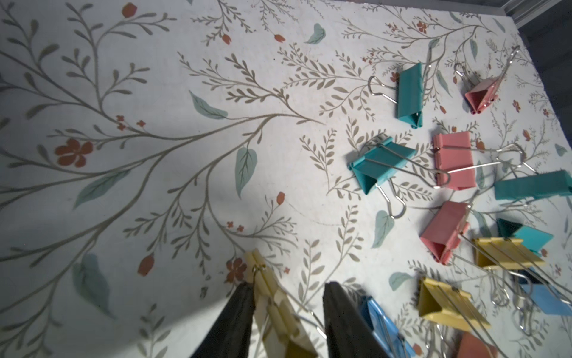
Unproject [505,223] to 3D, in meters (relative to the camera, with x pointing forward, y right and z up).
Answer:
(0.204, 0.224, -0.042)

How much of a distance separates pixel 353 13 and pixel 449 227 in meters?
0.206

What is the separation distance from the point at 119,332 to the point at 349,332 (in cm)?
11.1

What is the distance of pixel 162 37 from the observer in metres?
0.133

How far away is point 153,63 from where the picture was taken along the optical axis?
128 millimetres

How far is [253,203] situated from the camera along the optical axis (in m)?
0.132

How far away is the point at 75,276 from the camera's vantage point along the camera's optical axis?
9.7 centimetres

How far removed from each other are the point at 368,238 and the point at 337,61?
0.474ft

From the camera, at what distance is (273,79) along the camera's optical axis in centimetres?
15.5

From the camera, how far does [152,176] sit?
0.116 meters

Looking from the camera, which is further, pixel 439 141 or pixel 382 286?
pixel 439 141

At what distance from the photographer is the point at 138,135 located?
0.386ft

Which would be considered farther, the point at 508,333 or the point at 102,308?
the point at 508,333

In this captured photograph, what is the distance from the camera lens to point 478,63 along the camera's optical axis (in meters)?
0.259

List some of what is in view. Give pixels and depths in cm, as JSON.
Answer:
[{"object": "pale yellow clip", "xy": [269, 294], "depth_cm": 8.9}]

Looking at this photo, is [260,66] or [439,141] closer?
[260,66]

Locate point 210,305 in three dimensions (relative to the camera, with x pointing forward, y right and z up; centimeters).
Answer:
(11.3, -4.3, -6.7)

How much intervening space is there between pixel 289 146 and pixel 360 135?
0.219 ft
